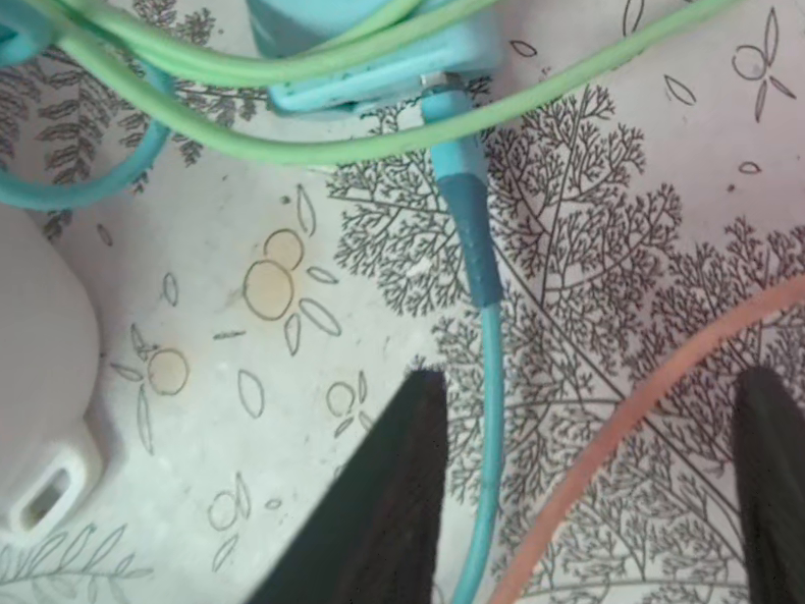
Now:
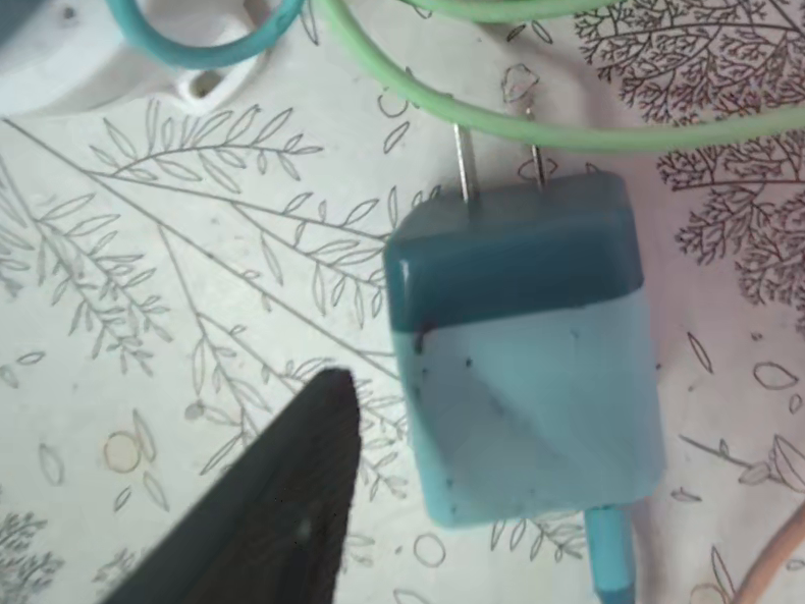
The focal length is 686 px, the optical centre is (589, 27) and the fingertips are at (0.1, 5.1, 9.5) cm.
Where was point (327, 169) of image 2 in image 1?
[156, 593]
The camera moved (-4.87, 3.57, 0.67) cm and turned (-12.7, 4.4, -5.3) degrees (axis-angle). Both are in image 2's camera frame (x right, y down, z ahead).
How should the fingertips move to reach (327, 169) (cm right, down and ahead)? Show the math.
Same point in image 1: (156, 593)
Lens distortion: small
Without the rotation = (156, 593) rotated by (12.7, -4.4, 5.3) degrees = (104, 356)
Disparity in x = 104 - 327 = -223 px
Pixels from centre = 104 - 589 = -485 px
Depth = (focal length * move right - pixels from centre * move ahead) / disparity = (686 * (-4.87) - (-485) * 0.67) / (-223) = (-3340.82 - (-324.95)) / (-223) = -3015.87 / (-223) = 13.5 cm
Right of the camera ~ -5.2 cm
Down from the camera ~ 2.6 cm
Offset = (right, down, depth) - fingertips = (-5.2, 2.6, 13.5) - (0.1, 5.1, 9.5) = (-5.3, -2.5, 4.0) cm
Between the fingers? no
